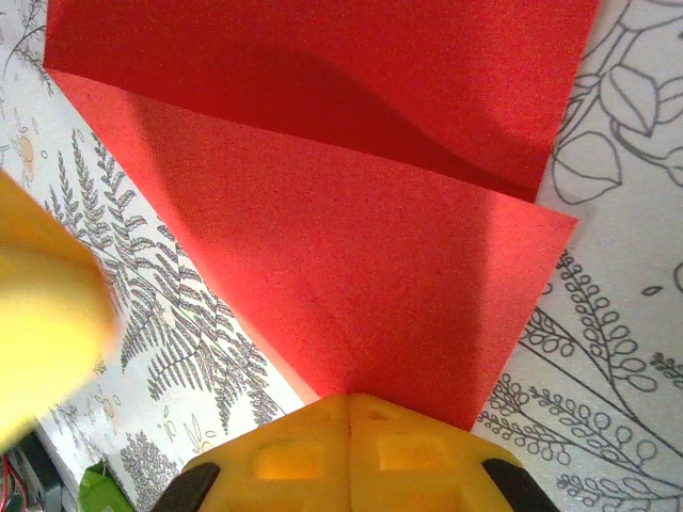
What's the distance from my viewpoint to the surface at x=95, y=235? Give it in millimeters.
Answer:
~159 mm
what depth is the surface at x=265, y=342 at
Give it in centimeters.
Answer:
~10 cm
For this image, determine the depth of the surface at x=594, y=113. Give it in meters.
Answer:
~0.06 m
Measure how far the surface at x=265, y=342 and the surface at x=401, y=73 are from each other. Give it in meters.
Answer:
~0.07 m
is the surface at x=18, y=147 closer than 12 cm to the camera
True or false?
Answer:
false
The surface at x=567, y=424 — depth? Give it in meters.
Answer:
~0.07 m
